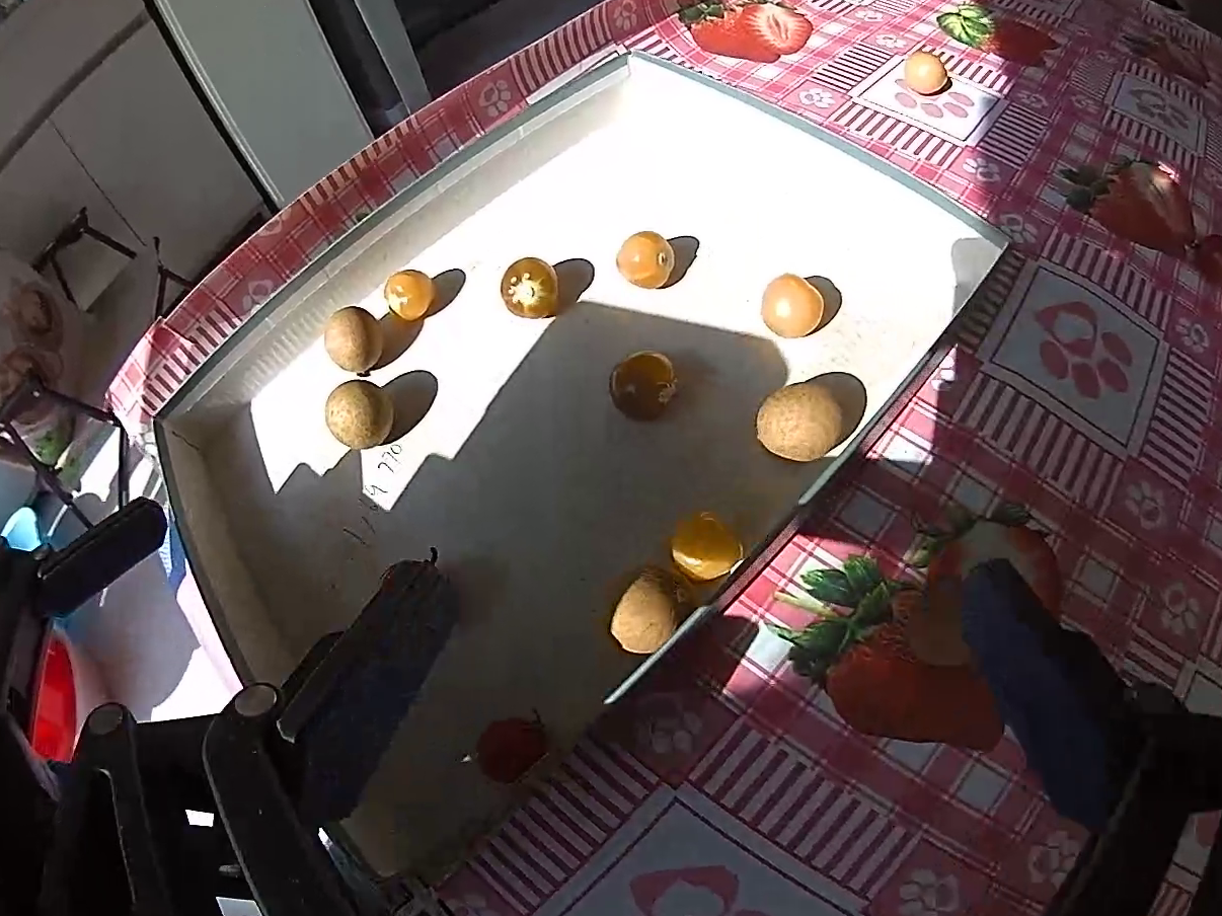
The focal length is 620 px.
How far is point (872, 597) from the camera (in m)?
0.17
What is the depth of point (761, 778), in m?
0.15
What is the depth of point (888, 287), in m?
0.23
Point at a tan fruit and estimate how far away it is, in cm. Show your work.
Location: (799, 418)
Edges: (757, 431), (841, 414)
Span in the image = √((841 - 757)² + (431 - 414)²) = 86 px
Real span ≈ 2.6 cm
Depth = focal length · real span / span in the image = 620 · 2.6 / 86 = 18.7 cm
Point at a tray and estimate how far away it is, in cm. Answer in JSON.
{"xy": [541, 497], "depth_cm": 19.5}
